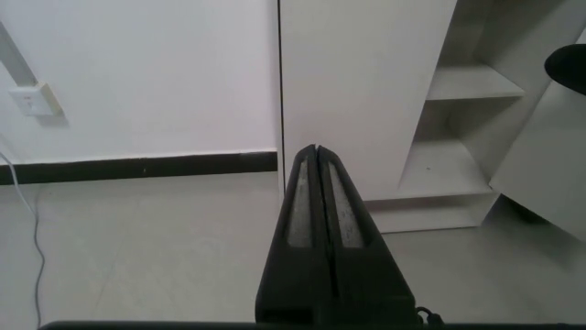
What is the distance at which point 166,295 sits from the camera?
0.553 meters

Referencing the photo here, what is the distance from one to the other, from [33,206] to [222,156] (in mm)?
459

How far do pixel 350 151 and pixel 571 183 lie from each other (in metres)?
0.334

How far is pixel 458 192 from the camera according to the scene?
0.586 metres

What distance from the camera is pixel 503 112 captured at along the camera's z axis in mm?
542

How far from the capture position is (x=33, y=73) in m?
0.584

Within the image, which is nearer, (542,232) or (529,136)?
(529,136)

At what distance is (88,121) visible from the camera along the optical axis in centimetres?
65.5

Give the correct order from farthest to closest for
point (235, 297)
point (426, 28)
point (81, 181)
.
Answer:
point (81, 181) → point (235, 297) → point (426, 28)

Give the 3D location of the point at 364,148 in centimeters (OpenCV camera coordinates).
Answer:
(12.0, -3.4, 49.0)

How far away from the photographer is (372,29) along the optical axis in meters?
0.369

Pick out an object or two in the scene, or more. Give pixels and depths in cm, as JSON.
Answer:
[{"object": "floor", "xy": [137, 247], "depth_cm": 62.2}]

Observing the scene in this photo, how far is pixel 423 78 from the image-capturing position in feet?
1.370

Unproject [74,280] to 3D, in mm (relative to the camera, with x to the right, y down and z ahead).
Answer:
(-422, 216, 571)

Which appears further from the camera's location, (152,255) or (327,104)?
(152,255)

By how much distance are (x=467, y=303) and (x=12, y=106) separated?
3.308 ft

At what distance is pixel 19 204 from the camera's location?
69.7 centimetres

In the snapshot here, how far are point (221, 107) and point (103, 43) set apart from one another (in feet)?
0.817
